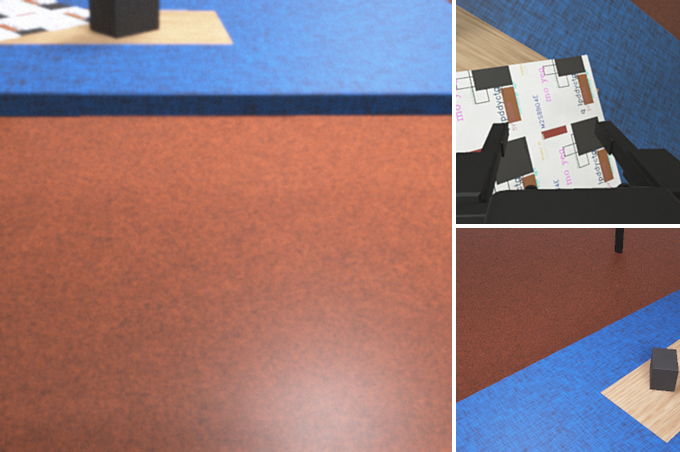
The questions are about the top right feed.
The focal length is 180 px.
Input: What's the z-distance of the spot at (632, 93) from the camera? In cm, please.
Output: Approx. 33.1 cm
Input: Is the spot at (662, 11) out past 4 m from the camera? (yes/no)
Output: No
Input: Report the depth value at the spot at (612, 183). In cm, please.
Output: Approx. 28.9 cm
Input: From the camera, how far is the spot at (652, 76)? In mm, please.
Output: Approx. 359 mm
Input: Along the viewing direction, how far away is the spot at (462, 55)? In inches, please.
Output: Approx. 7.9 in
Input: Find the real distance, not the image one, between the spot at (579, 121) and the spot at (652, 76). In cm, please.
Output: Approx. 18.0 cm
